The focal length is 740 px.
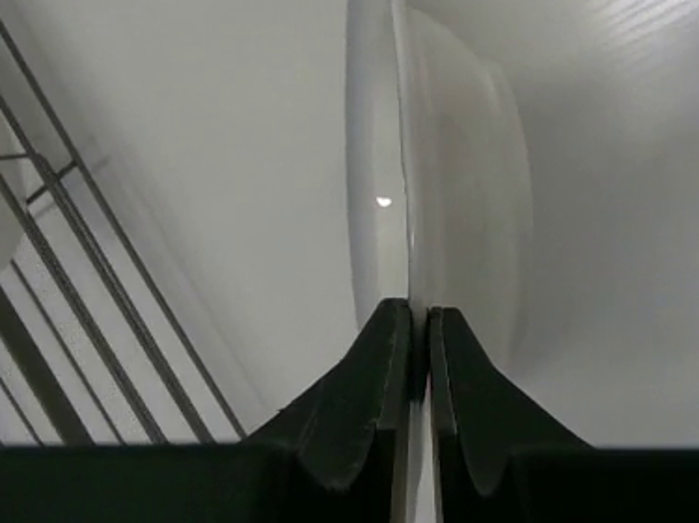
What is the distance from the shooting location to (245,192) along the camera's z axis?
0.346 m

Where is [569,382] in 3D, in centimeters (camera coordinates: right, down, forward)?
(9.1, 5.0, 30.0)

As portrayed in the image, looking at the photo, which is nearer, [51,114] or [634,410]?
[634,410]

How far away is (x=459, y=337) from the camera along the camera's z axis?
118mm

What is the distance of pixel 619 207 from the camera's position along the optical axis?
267 mm

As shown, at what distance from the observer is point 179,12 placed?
331 mm

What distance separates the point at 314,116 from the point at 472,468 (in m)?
0.262

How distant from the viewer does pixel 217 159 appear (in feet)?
1.140

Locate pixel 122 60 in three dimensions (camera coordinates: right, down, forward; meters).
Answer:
(-0.107, -0.096, 0.355)

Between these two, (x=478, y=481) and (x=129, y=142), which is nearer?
(x=478, y=481)

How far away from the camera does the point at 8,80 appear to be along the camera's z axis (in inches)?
15.51

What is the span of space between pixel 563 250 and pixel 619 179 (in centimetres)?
3.6

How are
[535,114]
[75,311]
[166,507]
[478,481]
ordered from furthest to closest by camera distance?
1. [75,311]
2. [535,114]
3. [478,481]
4. [166,507]

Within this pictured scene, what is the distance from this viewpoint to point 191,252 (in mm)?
373

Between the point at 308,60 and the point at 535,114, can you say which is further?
the point at 308,60

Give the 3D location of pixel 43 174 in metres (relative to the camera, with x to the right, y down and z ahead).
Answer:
(-0.146, -0.043, 0.365)

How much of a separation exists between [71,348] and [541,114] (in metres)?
0.301

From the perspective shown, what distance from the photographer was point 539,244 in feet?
0.943

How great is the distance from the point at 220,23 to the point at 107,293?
0.542 feet

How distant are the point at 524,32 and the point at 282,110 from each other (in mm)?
113

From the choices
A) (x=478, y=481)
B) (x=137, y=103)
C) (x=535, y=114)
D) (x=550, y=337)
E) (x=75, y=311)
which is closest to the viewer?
(x=478, y=481)

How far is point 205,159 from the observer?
350 millimetres

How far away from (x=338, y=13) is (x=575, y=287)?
0.147m
